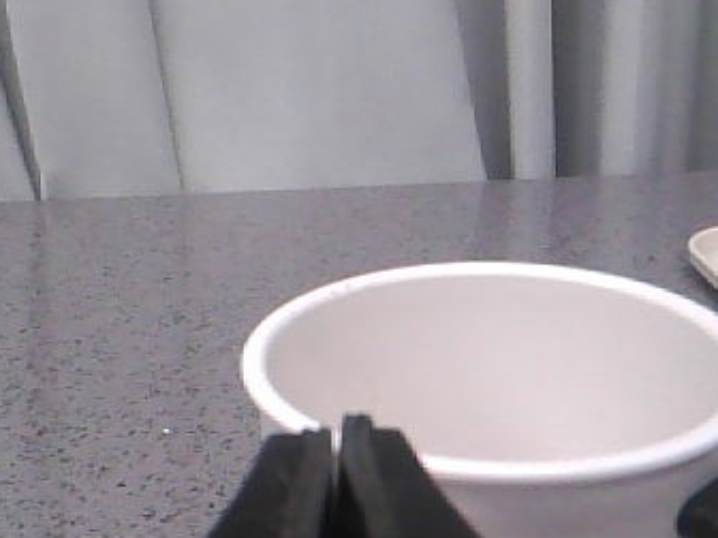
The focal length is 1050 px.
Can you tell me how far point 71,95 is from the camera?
2.047ft

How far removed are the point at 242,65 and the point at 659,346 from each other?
45.7 cm

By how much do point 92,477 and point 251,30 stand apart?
1.191 feet

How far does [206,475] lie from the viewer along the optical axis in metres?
0.329

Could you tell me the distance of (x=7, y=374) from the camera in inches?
16.12

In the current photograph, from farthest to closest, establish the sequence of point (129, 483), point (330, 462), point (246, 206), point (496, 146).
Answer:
point (496, 146) > point (246, 206) > point (129, 483) > point (330, 462)

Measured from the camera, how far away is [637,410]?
0.225 m

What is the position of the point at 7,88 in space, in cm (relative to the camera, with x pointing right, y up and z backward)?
(-21.5, 11.0, -63.5)

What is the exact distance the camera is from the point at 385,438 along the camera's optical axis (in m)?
0.116

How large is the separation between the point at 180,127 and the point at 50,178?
8.7cm

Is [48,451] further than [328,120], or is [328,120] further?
[328,120]

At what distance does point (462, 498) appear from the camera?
0.163m

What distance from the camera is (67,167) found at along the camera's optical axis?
64.2 cm

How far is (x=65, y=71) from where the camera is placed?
0.618 metres

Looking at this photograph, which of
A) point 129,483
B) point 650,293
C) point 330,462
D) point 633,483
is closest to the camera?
point 330,462

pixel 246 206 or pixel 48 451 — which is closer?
pixel 48 451

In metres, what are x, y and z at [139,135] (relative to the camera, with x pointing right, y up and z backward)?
(-0.134, 0.082, -0.639)

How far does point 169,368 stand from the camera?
1.340 feet

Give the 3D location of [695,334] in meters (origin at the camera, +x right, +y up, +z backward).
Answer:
(0.066, -0.013, -0.210)

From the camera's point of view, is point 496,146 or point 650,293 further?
point 496,146

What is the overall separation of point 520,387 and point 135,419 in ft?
0.562

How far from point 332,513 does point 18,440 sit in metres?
0.270

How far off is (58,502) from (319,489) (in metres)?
0.234
